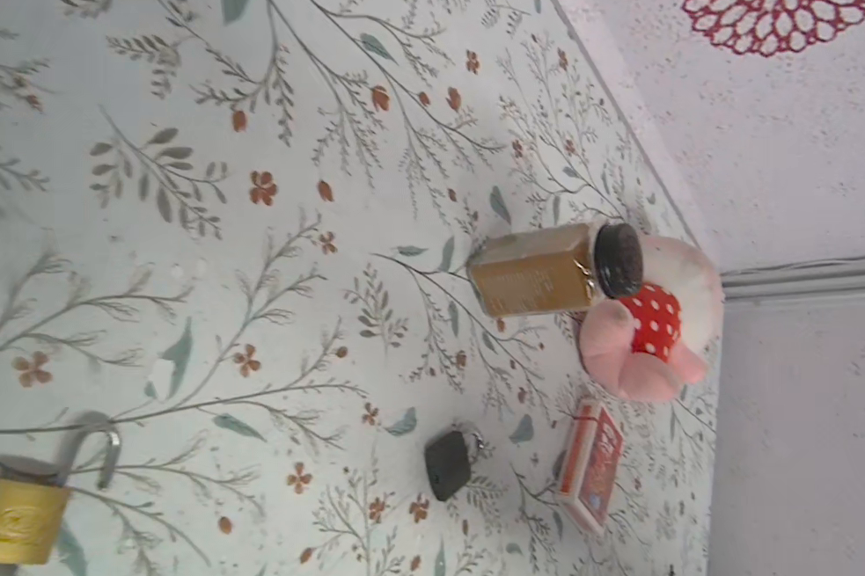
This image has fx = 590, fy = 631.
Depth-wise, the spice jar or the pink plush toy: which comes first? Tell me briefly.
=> The spice jar is in front.
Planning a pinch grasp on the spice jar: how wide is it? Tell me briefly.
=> My estimate is 5.1 cm.
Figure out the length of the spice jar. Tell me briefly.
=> It's about 11.0 cm long.
